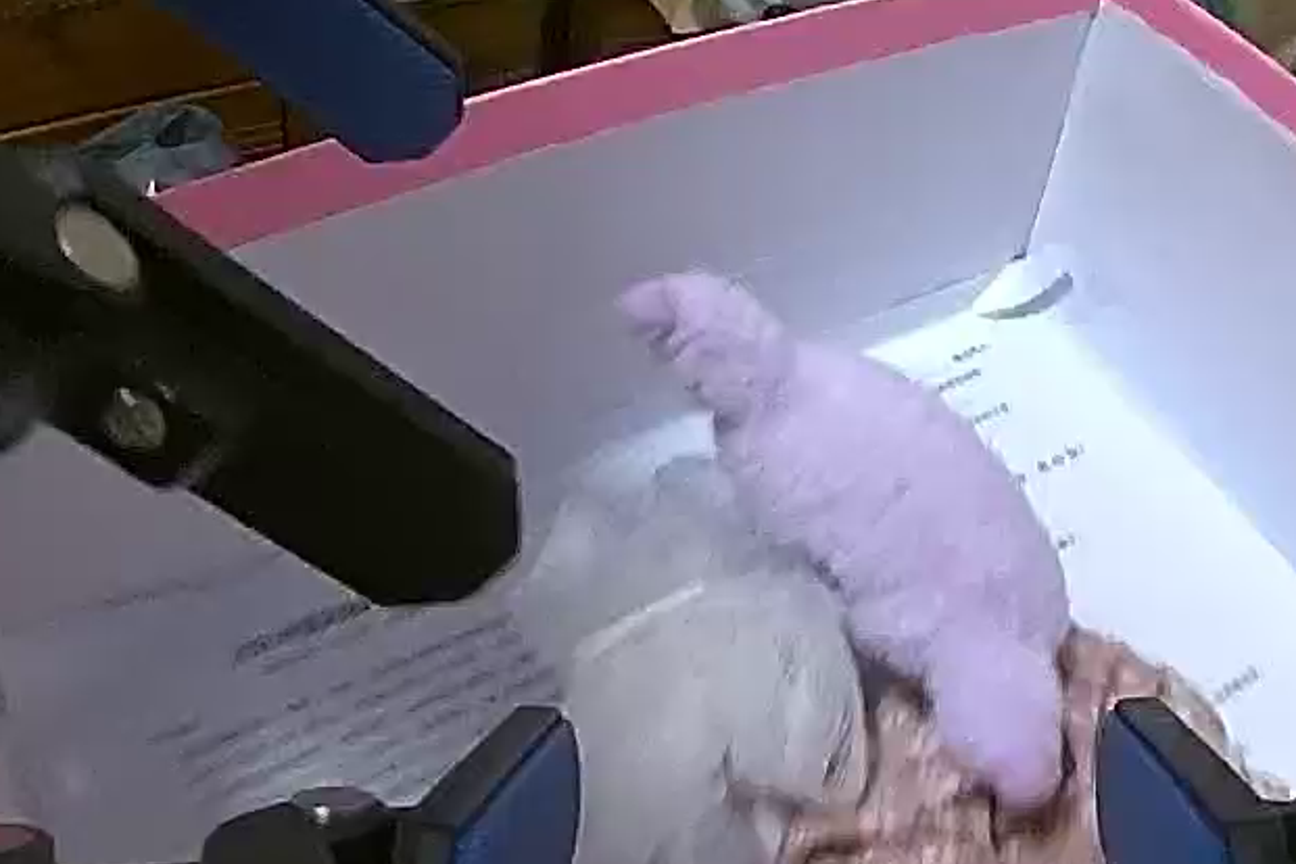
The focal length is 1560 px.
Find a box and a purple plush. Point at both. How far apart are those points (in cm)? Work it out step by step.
Box: pixel (650, 82), depth ≈ 29.1 cm
Purple plush: pixel (879, 510), depth ≈ 26.5 cm
Offset across the image ≈ 9.0 cm
Depth offset = 29.1 − 26.5 = 2.6 cm
Distance = √(offset across the image² + depth offset²) = √(9.0² + 2.6²) = 9.4 cm
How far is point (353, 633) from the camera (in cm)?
31.2
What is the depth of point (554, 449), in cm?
34.3
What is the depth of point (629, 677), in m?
0.280
